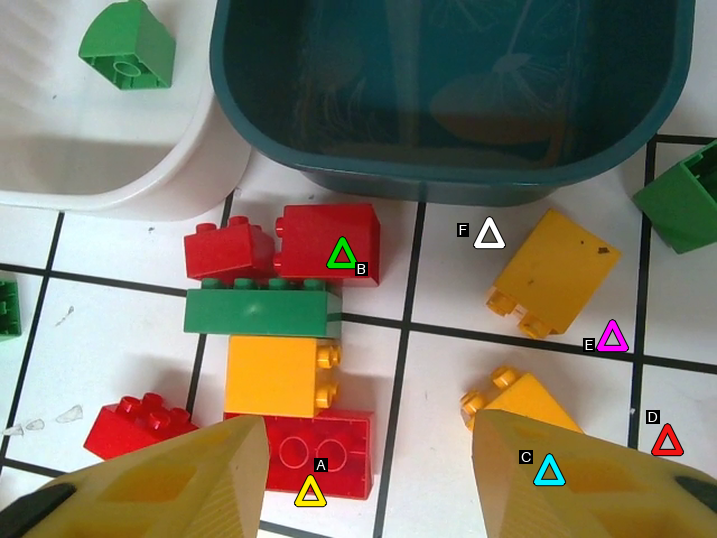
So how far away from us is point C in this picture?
Maybe 6.6 centimeters.
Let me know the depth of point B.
I'd say 18.4 centimeters.
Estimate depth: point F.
Point F sits about 20.6 centimeters away.
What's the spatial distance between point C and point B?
Best guess: 12.9 centimeters.
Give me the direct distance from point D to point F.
About 11.3 centimeters.
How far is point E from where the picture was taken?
Approximately 19.0 centimeters.
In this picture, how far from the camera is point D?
About 18.0 centimeters.
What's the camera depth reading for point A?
17.9 centimeters.
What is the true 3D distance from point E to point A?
Just about 14.3 centimeters.
